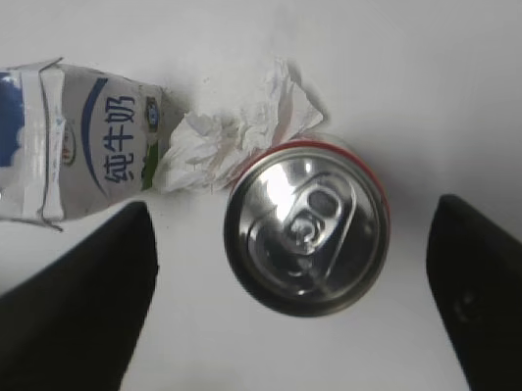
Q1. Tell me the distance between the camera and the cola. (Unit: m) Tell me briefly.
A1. Close to 0.154 meters.

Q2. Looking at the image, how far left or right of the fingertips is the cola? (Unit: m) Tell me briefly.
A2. Looks like 0.005 meters right.

